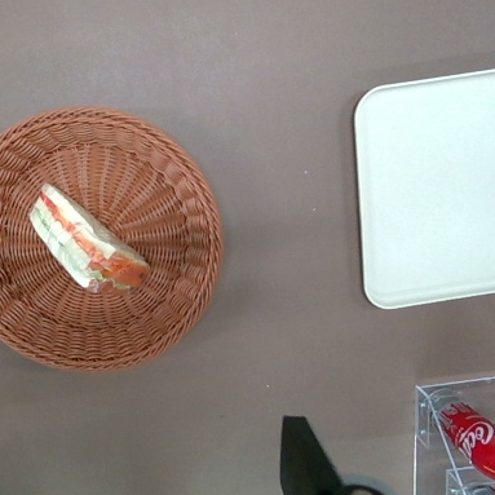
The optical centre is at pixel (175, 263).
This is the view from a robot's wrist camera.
Operator: Assuming the axes x right, y down, z forward, what is the location of the sandwich in mm relative to the camera?
Robot: (-86, -22, 490)
